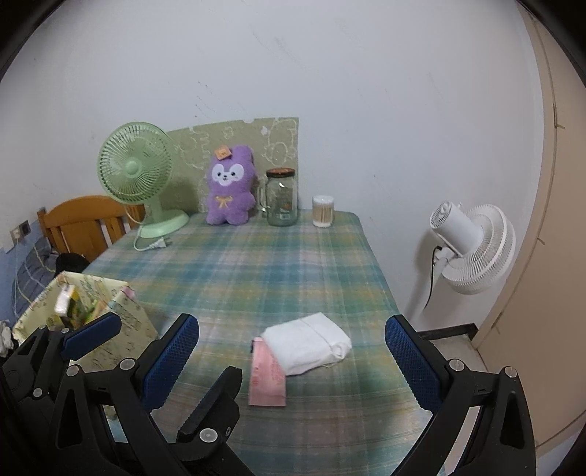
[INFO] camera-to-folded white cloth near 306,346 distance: 23.5 centimetres
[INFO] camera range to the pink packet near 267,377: 22.0 centimetres
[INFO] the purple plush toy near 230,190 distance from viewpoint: 55.4 centimetres
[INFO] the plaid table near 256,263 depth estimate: 43.3 centimetres
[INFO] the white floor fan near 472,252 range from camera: 47.7 centimetres
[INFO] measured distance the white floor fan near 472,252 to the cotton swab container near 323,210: 44.1 centimetres
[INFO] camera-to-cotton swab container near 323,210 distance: 54.8 centimetres
